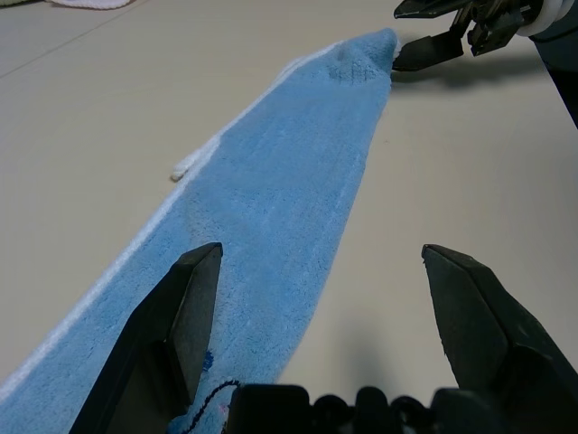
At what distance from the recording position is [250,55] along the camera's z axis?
41.2 cm

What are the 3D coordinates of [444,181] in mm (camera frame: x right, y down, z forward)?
(110, -30, 253)

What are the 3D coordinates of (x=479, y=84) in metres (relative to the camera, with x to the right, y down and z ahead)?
(0.190, -0.139, 0.354)

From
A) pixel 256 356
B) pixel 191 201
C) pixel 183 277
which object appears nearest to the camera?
pixel 183 277

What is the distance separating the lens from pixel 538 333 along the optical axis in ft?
0.243

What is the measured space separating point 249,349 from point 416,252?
0.363 feet

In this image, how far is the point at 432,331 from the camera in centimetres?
17.4

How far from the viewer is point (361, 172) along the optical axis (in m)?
0.256

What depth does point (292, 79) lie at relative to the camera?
34.4 cm

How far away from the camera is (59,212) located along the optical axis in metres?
0.233

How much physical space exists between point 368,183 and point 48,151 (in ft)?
0.834

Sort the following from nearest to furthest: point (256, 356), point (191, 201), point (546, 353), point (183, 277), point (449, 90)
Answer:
point (546, 353) < point (183, 277) < point (256, 356) < point (191, 201) < point (449, 90)

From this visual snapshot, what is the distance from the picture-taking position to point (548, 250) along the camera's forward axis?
208mm

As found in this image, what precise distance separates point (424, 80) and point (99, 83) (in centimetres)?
33.6

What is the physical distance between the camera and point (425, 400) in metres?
0.152

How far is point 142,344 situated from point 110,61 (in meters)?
0.427

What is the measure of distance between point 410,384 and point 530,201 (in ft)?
0.528

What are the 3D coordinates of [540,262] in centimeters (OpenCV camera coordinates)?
(14.4, 2.3, 20.2)

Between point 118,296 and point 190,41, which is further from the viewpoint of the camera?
point 190,41

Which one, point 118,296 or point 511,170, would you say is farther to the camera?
point 511,170

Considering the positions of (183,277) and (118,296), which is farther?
(118,296)

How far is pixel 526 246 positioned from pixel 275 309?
15.5 centimetres

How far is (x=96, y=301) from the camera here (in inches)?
7.18
